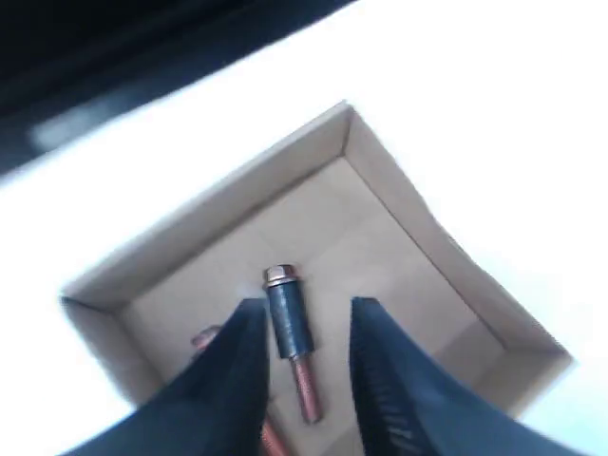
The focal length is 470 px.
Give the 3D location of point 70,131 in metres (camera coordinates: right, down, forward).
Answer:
(-0.135, -0.044, 0.273)

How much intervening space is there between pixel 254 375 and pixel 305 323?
0.14m

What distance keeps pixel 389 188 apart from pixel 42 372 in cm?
20.1

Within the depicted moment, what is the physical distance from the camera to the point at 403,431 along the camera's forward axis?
0.07 m

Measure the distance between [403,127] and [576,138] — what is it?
3.98 inches

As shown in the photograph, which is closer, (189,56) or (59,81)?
(59,81)

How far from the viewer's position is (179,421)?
0.221 feet

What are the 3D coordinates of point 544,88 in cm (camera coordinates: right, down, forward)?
(14.5, -7.2, 28.6)

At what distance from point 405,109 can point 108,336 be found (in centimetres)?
20.1

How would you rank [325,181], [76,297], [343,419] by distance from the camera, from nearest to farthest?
[76,297], [343,419], [325,181]

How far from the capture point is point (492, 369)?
238 millimetres

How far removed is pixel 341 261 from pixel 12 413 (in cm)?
18.3

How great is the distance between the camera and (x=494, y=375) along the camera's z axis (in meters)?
0.23

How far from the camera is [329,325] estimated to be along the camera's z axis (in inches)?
9.71

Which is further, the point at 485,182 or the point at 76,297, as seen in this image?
the point at 485,182

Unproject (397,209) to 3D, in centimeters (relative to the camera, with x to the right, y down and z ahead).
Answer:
(5.0, 0.1, 25.2)

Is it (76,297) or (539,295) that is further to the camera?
(539,295)

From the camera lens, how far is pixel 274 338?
0.789 feet

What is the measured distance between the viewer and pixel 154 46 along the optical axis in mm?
278

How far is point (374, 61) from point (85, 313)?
211 millimetres

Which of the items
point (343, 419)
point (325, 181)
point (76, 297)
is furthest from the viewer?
point (325, 181)

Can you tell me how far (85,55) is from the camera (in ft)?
0.81

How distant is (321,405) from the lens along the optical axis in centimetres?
23.6
